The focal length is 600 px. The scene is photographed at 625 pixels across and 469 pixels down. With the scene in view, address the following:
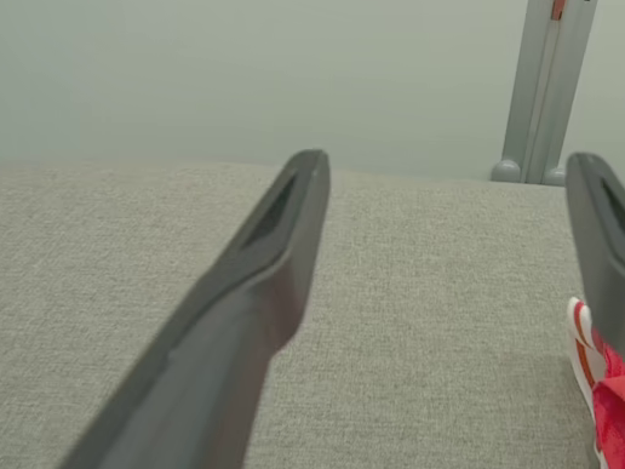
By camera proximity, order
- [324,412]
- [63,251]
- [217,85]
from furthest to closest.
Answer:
[217,85] > [63,251] > [324,412]

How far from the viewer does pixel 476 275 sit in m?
0.351

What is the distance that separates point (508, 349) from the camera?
30.1cm

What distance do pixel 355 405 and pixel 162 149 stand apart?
2.021 ft

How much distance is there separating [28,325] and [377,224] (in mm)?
200

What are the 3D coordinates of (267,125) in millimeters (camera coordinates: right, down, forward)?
(-59, -143, 789)

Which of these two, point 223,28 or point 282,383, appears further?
point 223,28

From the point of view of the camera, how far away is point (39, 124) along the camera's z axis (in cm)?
82.4

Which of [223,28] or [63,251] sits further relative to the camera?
[223,28]

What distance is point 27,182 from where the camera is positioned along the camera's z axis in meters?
0.468

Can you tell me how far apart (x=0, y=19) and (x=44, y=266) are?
20.45 inches

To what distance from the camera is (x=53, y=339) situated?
321 millimetres

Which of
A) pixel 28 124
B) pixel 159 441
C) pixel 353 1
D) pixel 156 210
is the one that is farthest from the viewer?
pixel 28 124

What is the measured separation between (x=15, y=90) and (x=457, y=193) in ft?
2.020

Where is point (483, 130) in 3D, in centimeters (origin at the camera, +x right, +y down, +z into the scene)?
(22.5, -13.6, 75.6)

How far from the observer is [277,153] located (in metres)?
0.805

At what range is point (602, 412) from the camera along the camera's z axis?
23.1 cm

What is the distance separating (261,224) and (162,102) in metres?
0.738

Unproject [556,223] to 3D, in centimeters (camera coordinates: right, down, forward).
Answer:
(17.3, -0.6, 40.5)

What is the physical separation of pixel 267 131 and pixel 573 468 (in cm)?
61.6

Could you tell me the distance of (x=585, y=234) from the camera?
0.291ft

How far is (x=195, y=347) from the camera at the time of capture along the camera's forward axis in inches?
2.90

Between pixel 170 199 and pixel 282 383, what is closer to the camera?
pixel 282 383
